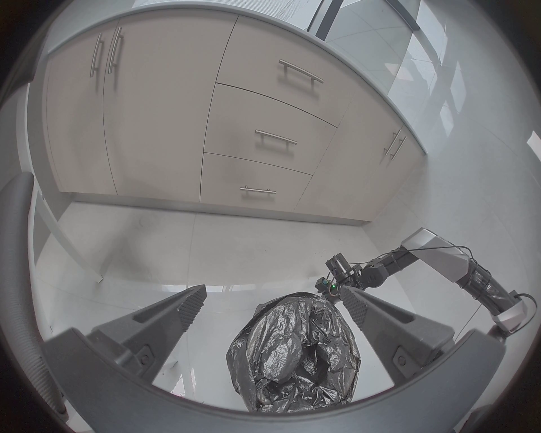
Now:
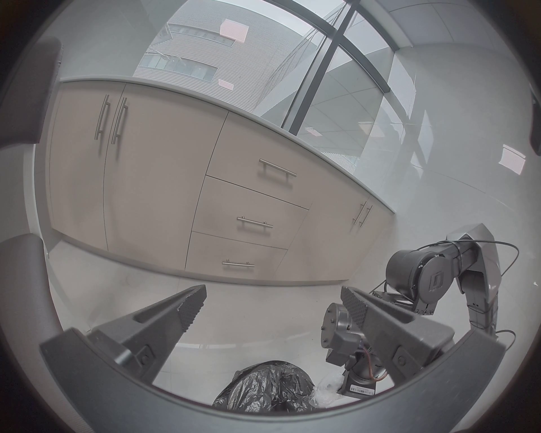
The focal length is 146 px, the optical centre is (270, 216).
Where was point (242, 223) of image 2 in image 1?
[261, 140]
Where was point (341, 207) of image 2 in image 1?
[373, 131]
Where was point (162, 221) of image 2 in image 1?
[170, 145]
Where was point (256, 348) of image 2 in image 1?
[278, 283]
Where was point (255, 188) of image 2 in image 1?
[276, 96]
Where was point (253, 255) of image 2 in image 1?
[274, 181]
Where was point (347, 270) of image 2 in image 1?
[372, 210]
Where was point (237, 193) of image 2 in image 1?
[254, 102]
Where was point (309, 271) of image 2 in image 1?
[334, 204]
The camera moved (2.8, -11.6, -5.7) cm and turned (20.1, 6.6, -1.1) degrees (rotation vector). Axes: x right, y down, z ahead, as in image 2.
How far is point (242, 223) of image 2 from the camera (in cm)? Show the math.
In image 1: (261, 140)
Lens distortion: too large to triangulate
Depth ~ 58.1 cm
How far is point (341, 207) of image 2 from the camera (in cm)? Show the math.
In image 1: (373, 131)
Lens distortion: too large to triangulate
Depth ~ 71.0 cm
